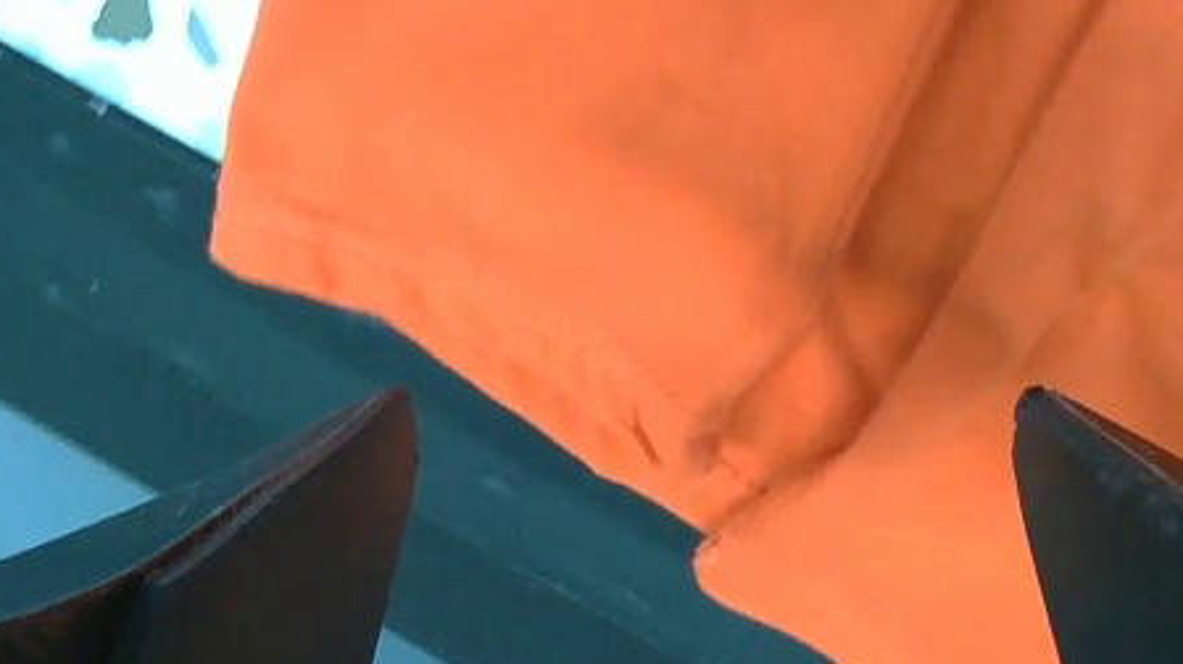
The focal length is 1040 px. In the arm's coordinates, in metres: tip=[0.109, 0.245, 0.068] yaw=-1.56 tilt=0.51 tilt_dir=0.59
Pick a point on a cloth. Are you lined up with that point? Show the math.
Cloth: pixel (797, 51)
Going straight down, the gripper lands at: (759, 333)
Offset right in the picture ≈ 0.001 m
Offset up in the picture ≈ 0.044 m
Picture right, in the arm's axes = (cos(yaw), sin(yaw)) = (cos(-1.56), sin(-1.56)) = (0.011, -1.000)
Picture up, in the arm's axes = (-sin(yaw), cos(yaw)) = (1.000, 0.011)
Move = offset right * picture right + offset up * picture up = 0.001 * (0.011, -1.000) + 0.044 * (1.000, 0.011) = (0.044, -0.001) m
New position = tip + move = (0.109, 0.245) + (0.044, -0.001) = (0.153, 0.244) m
Length of the move = sqrt(0.044^2 + (-0.001)^2) = 0.044 m
Lined up (within 0.02 m)? 0.044 >= 0.02, so no
